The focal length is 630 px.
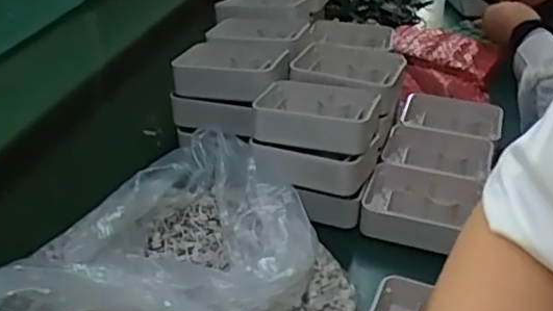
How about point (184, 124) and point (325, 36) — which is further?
point (325, 36)

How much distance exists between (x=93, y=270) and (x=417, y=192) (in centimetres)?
39.5

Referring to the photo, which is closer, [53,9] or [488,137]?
[488,137]

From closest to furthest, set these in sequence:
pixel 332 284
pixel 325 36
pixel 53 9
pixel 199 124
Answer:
pixel 332 284 → pixel 199 124 → pixel 325 36 → pixel 53 9

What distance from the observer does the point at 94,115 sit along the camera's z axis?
2.846 feet

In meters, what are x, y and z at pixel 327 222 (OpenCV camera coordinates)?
(0.057, 0.074, 0.706)

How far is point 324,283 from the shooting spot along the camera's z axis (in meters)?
0.576

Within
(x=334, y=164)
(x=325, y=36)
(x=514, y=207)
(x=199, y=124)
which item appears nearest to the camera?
(x=514, y=207)

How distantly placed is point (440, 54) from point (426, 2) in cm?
34.5

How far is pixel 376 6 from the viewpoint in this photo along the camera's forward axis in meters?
1.188

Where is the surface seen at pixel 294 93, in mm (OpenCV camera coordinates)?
(20, -70, 710)

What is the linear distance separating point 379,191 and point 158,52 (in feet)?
1.705

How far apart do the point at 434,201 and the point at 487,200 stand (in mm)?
376

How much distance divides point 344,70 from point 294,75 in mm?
61

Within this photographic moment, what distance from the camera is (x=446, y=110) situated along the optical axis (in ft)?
2.840

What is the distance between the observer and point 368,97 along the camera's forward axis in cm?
69.9

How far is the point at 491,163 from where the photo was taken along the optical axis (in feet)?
2.498

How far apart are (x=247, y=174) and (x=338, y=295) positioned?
159mm

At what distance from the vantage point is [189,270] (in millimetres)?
524

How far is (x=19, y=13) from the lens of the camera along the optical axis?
1148 mm

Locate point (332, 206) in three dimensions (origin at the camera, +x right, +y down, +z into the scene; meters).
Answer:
(0.061, 0.056, 0.688)

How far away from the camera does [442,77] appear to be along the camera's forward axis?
0.980m

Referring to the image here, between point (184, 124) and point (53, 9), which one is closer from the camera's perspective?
point (184, 124)
